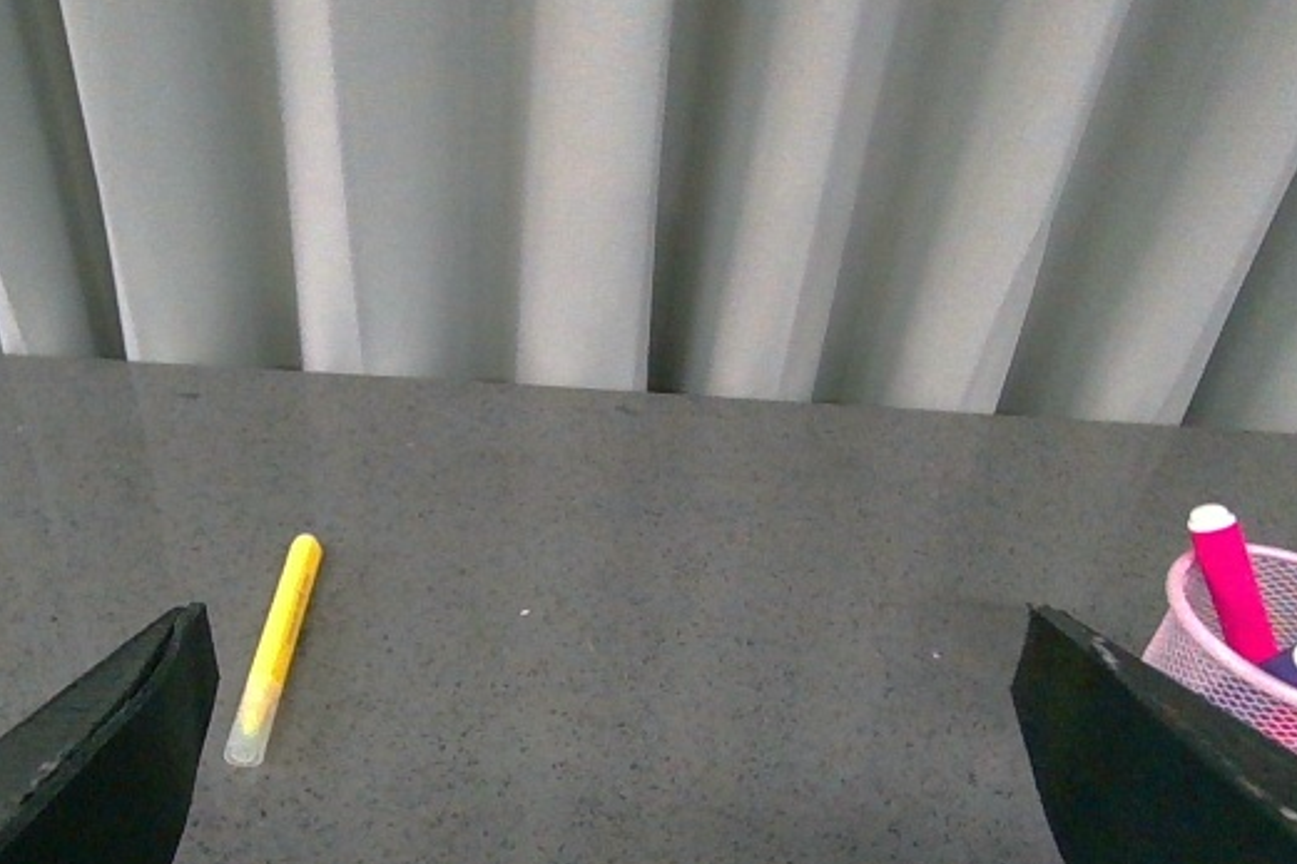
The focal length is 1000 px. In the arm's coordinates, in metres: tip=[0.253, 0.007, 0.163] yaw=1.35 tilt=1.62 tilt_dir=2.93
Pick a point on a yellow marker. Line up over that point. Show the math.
Yellow marker: at (270, 648)
Spot straight below the gripper: below the image
Error right in the image ≈ -0.109 m
Error up in the image ≈ 0.259 m
Image right, in the arm's axes = (cos(yaw), sin(yaw)) = (cos(1.35), sin(1.35)) = (0.219, 0.976)
Image up, in the arm's axes = (-sin(yaw), cos(yaw)) = (-0.976, 0.219)
Move = error right * image right + error up * image up = -0.109 * (0.219, 0.976) + 0.259 * (-0.976, 0.219) = (-0.277, -0.050) m
New position = tip + move = (0.253, 0.007) + (-0.277, -0.050) = (-0.024, -0.043) m
Length of the move = sqrt((-0.277)^2 + (-0.050)^2) = 0.281 m
Lined up before the move (within 0.02 m)? 0.281 >= 0.02, so no
